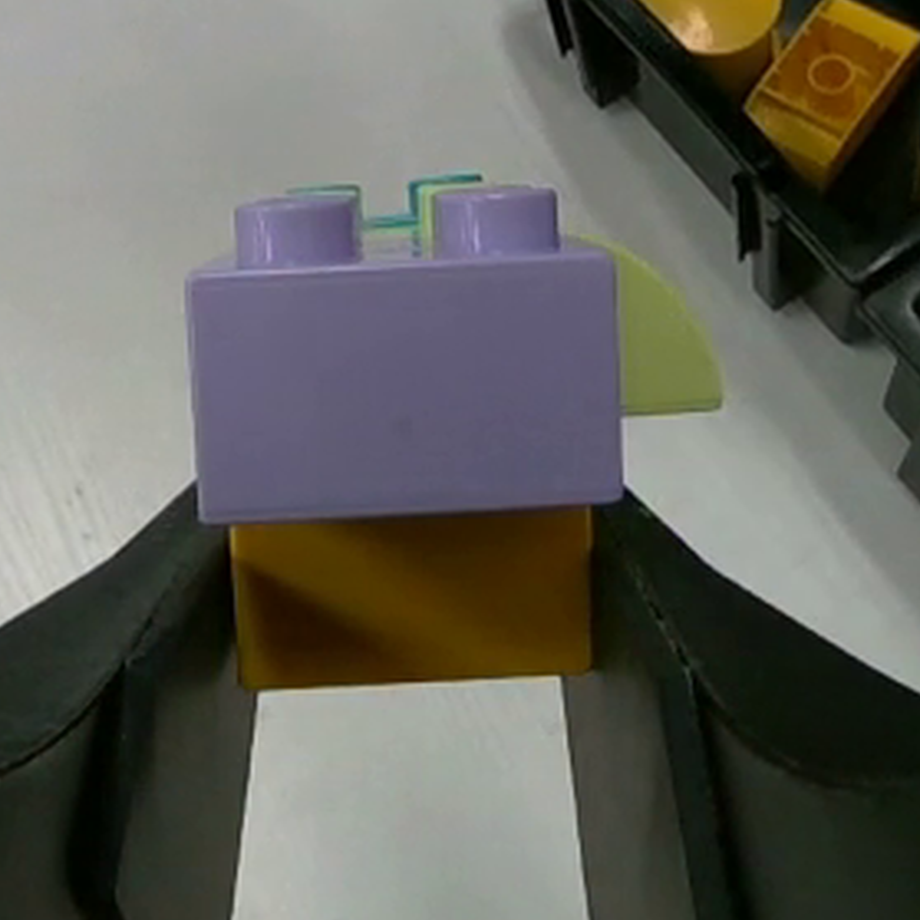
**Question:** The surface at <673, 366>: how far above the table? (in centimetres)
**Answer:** Approximately 24.9 centimetres.

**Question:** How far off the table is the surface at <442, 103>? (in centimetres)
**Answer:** Approximately 0.0 centimetres.

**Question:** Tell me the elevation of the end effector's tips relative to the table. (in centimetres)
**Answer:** Approximately 23.1 centimetres.

